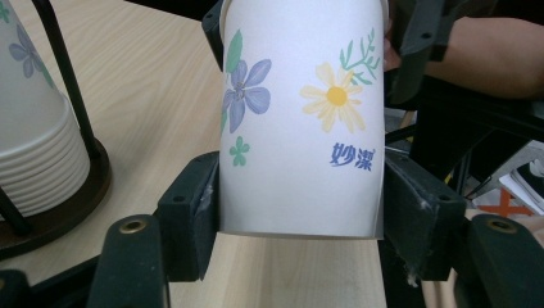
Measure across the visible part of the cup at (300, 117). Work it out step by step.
Physical size ≈ 4.8 cm
Endpoints: (222, 117), (383, 119)
Size in pixels = √((383 − 222)² + (119 − 117)²) = 161 px
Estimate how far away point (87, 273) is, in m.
0.065
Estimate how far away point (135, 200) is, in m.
0.201
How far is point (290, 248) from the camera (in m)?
0.203
